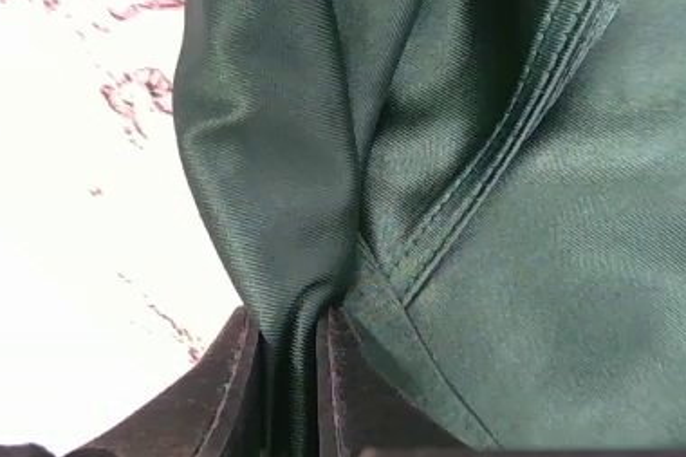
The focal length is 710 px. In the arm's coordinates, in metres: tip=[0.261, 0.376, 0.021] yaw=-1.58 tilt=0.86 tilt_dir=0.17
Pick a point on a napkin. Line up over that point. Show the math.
Napkin: pixel (607, 156)
Where the gripper would land: (300, 320)
Error right in the image ~ 0.063 m
Error up in the image ~ 0.035 m
Image right, in the arm's axes = (cos(yaw), sin(yaw)) = (cos(-1.58), sin(-1.58)) = (-0.009, -1.000)
Image up, in the arm's axes = (-sin(yaw), cos(yaw)) = (1.000, -0.009)
Move = error right * image right + error up * image up = 0.063 * (-0.009, -1.000) + 0.035 * (1.000, -0.009) = (0.034, -0.063) m
New position = tip + move = (0.261, 0.376) + (0.034, -0.063) = (0.295, 0.313) m
Distance to move = sqrt(0.034**2 + (-0.063)**2) = 0.072 m
Lined up to begin with (within 0.02 m)? 0.072 >= 0.02, so no
